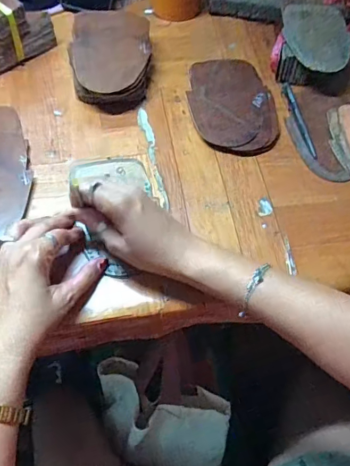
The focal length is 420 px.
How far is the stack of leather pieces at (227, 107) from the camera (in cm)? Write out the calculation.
Opposite edges: (234, 59), (234, 153)
Real size ≈ 12.1 cm
Size in pixels = 153 - 59 = 94 px
Depth = focal length · real size / size in pixels = 420 · 12.1 / 94 = 54.1 cm
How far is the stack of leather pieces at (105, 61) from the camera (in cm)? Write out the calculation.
Opposite edges: (111, 10), (111, 112)
Real size ≈ 13.4 cm
Size in pixels = 112 - 10 = 102 px
Depth = focal length · real size / size in pixels = 420 · 13.4 / 102 = 55.2 cm
